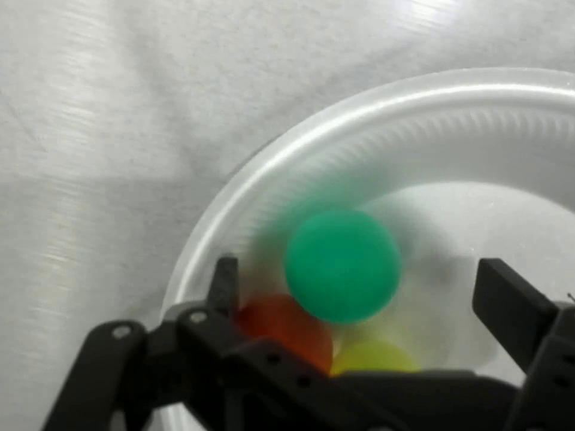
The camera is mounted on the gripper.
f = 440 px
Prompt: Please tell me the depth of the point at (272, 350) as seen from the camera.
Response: Around 9.4 centimeters

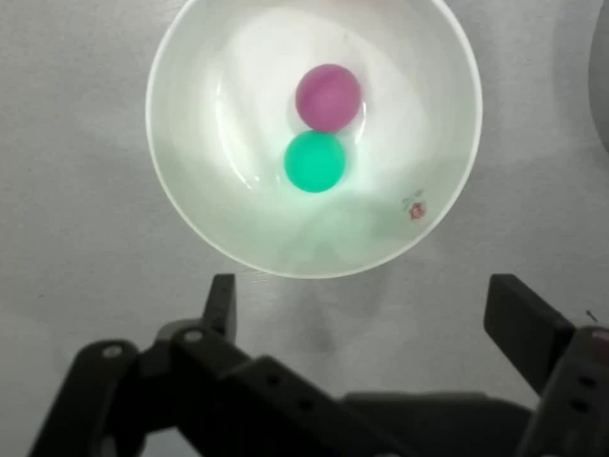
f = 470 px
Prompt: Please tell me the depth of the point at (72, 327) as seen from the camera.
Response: Around 41.7 centimeters

